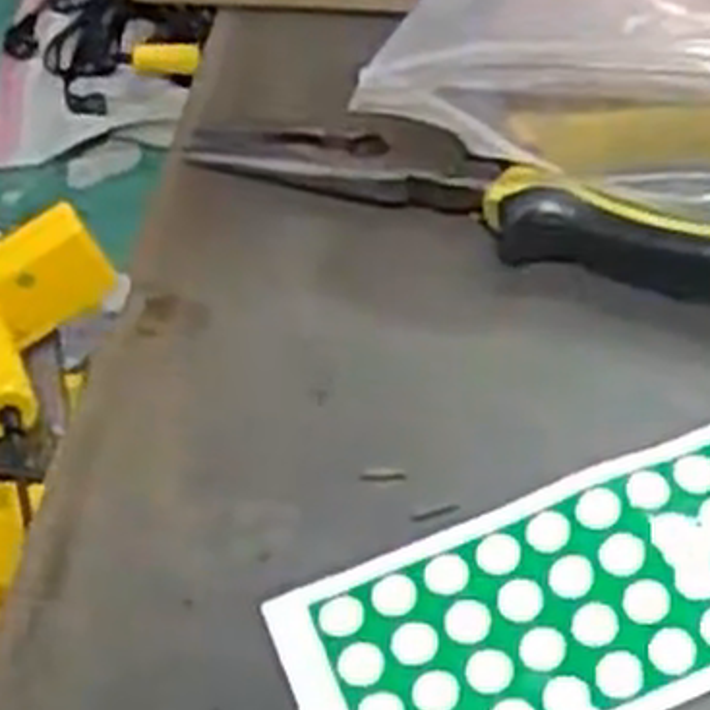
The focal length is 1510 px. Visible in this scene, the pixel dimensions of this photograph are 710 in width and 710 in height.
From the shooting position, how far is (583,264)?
0.404m

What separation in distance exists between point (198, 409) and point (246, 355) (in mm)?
21

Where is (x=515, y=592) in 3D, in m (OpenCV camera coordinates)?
(0.037, 0.055, 0.345)

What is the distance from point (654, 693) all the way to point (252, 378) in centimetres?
13.3

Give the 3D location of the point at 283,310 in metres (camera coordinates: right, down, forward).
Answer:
(-0.019, -0.012, 0.409)

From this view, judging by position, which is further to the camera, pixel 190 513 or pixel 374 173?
pixel 374 173

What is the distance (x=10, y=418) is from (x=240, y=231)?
0.482 metres

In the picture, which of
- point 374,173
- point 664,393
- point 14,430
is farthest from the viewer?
point 14,430

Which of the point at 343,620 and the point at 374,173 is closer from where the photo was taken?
the point at 343,620

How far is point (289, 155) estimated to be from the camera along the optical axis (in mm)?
431

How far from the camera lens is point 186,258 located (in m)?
0.427

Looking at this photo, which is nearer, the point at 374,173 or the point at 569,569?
the point at 569,569

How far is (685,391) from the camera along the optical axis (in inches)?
14.71

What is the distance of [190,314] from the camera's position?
0.411 m

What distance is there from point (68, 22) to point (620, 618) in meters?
1.497

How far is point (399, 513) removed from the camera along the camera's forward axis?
14.31 inches

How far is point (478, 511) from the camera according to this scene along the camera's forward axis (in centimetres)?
36.0

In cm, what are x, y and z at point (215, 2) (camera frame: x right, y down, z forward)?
(-4.3, -11.1, 48.7)

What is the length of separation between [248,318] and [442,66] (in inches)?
3.31

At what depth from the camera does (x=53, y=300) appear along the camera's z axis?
3.119ft

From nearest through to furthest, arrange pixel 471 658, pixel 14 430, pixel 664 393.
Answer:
pixel 471 658, pixel 664 393, pixel 14 430

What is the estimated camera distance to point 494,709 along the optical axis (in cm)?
32.9

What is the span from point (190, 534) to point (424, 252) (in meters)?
0.108
